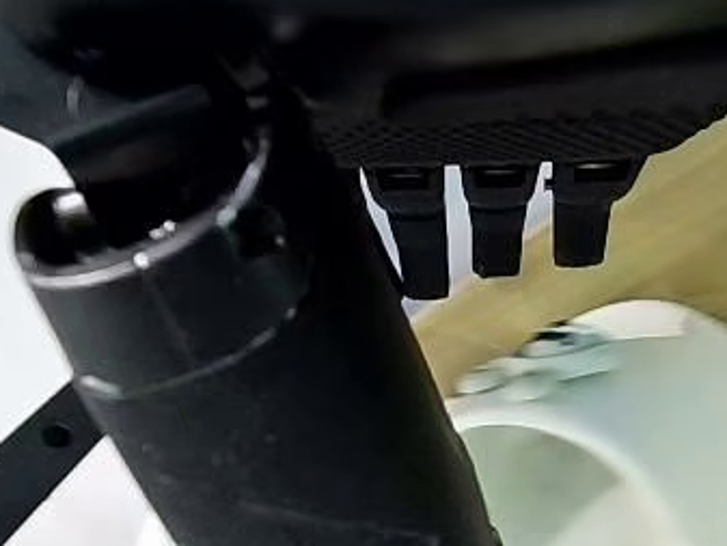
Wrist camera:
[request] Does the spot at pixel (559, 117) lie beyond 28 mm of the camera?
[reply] Yep
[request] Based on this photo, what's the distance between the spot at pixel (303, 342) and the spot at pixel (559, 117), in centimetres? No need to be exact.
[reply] 3 cm
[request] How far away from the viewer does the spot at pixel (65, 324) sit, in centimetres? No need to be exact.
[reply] 6 cm
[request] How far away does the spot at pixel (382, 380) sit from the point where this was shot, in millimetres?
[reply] 67 mm
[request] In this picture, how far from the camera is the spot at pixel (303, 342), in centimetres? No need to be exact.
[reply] 6 cm
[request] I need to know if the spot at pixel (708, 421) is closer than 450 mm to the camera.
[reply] Yep
